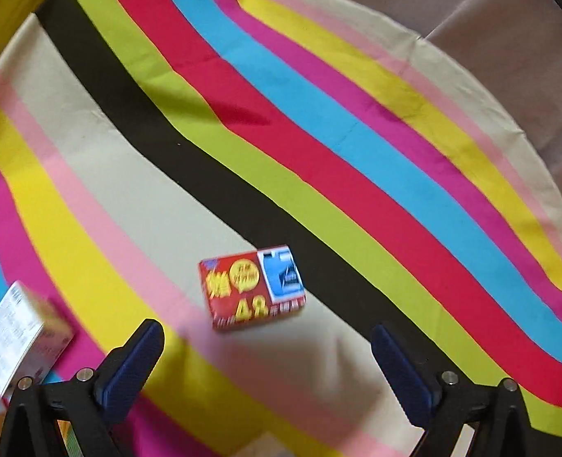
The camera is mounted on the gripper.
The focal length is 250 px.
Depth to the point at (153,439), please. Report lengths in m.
0.100 meters
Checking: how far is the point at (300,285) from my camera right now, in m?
0.150 meters
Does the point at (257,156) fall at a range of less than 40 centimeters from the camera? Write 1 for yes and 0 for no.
1
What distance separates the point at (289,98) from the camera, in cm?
26.7 centimeters
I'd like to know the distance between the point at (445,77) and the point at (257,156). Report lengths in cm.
26.0 centimeters
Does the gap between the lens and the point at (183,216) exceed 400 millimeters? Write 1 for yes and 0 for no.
0
